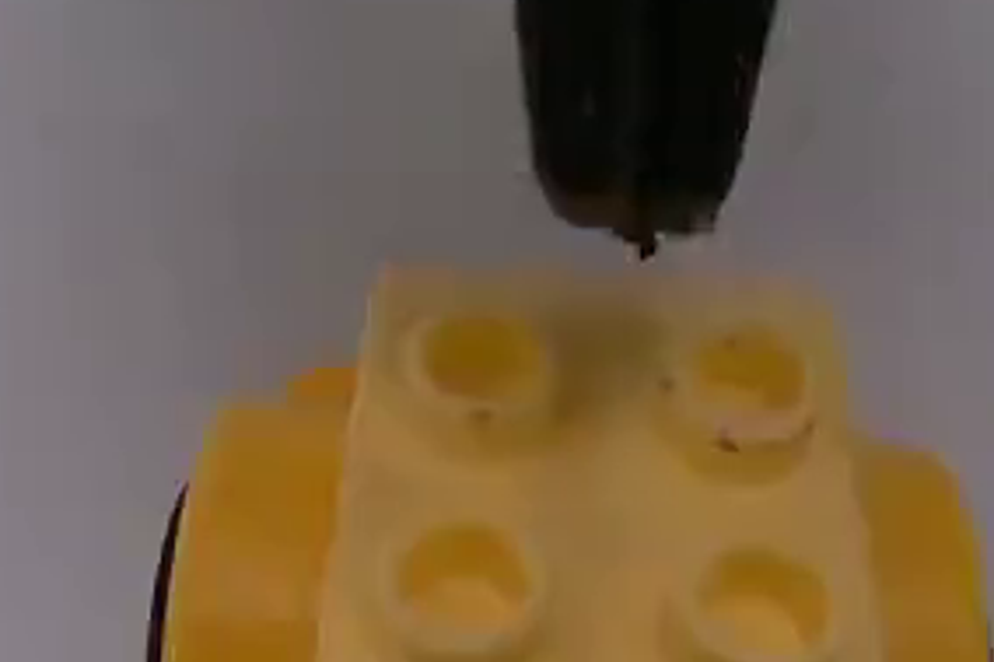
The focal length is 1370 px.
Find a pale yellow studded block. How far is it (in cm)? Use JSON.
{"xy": [600, 586], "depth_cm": 7.8}
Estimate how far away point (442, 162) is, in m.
0.16
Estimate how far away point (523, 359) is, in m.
0.08
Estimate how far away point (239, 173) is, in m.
0.16
